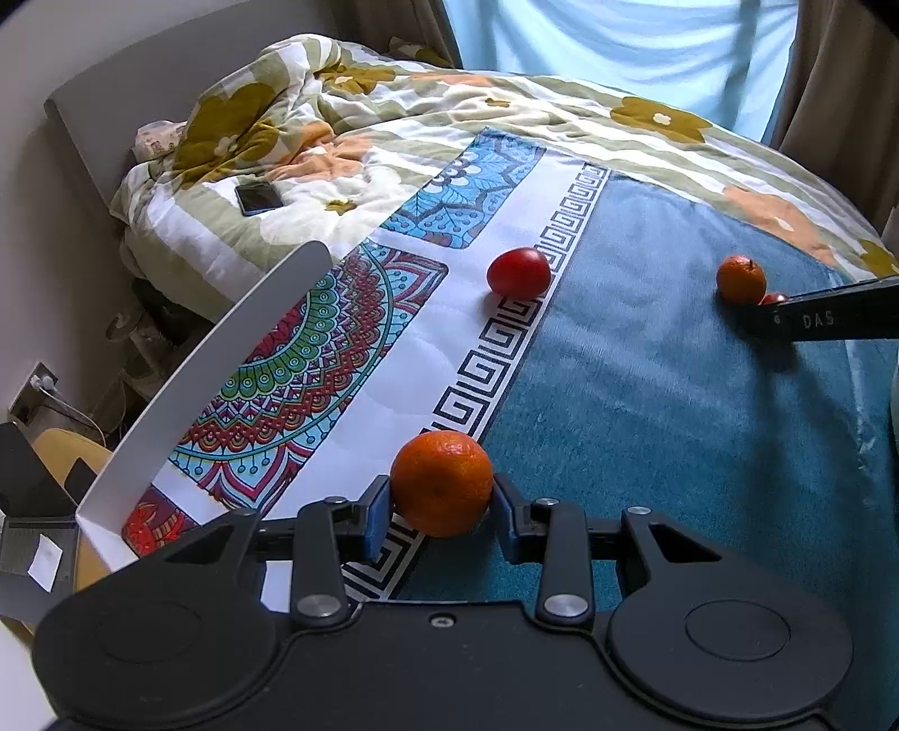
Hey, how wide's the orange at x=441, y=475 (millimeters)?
34 millimeters
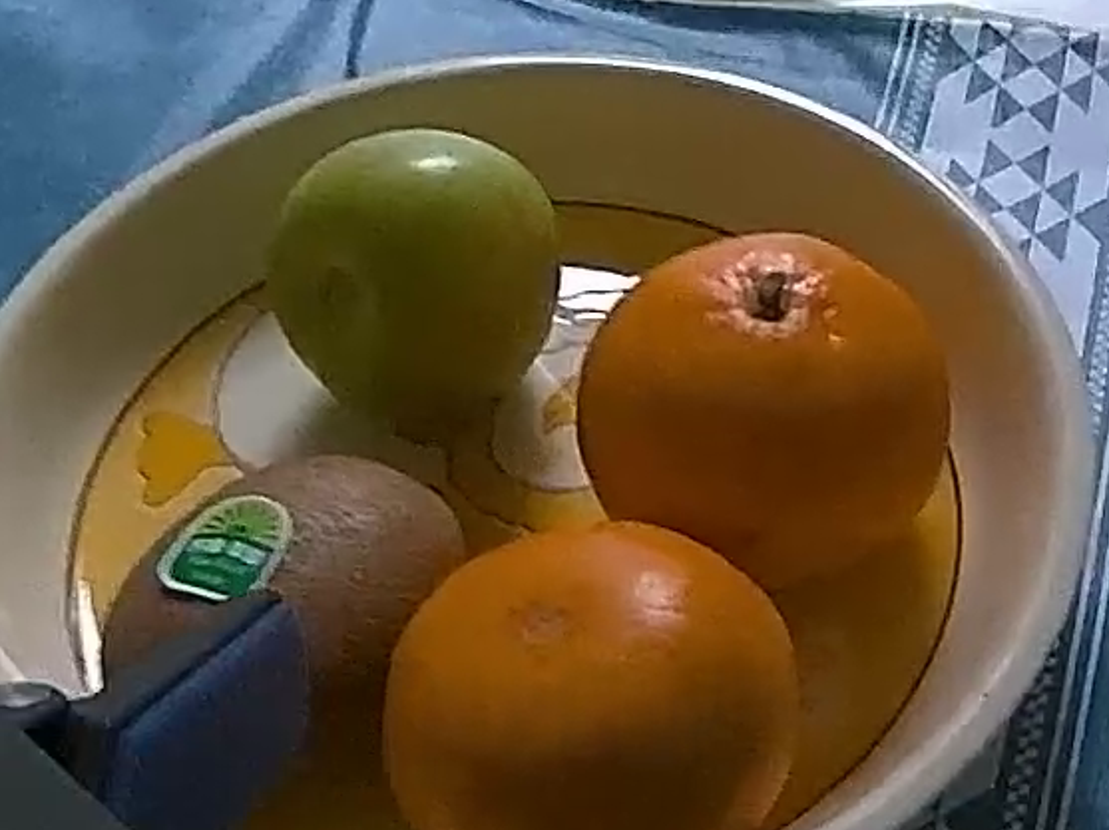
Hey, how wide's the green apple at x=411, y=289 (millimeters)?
52 millimeters
